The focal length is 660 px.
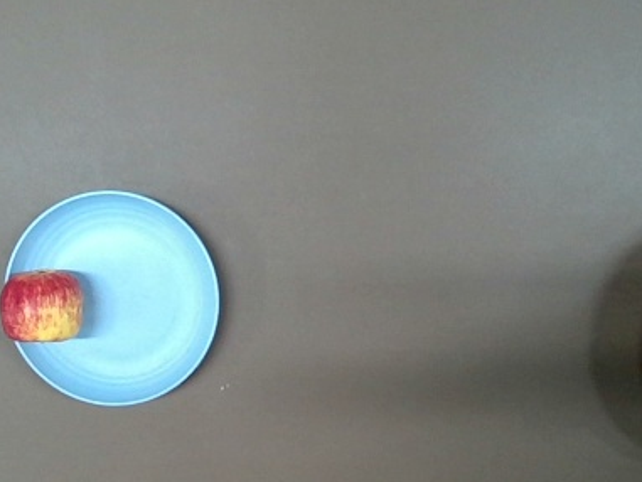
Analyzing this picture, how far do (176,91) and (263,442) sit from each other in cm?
34.2

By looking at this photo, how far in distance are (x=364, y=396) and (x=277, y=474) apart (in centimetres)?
11.6

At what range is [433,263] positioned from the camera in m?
0.628

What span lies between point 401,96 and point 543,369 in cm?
29.0

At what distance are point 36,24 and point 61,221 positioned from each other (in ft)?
0.589

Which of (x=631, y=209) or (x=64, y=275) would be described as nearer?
(x=64, y=275)

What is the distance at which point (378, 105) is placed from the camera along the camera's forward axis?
0.618 metres

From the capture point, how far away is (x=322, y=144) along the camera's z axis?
61.5 centimetres

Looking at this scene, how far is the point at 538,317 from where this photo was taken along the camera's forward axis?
637mm

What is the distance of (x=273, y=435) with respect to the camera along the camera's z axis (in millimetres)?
623

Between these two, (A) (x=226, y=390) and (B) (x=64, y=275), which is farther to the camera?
(A) (x=226, y=390)

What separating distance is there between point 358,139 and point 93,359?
32.4cm

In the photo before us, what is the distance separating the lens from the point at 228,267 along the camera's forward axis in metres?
0.613

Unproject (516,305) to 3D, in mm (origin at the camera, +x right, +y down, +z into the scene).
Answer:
(182, 63, 635)

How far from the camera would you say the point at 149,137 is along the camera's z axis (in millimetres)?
602

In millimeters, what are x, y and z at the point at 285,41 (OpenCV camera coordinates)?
(-34, -178, 609)

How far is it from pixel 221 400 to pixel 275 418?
5.6 centimetres

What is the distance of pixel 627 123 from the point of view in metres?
0.636

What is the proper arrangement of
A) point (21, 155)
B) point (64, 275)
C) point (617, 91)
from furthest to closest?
point (617, 91) > point (21, 155) > point (64, 275)

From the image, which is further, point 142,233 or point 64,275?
point 142,233

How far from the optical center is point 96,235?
598mm

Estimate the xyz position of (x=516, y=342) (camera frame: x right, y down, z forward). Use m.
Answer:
(0.184, 0.098, 0.637)

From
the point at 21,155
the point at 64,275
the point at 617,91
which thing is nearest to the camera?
the point at 64,275
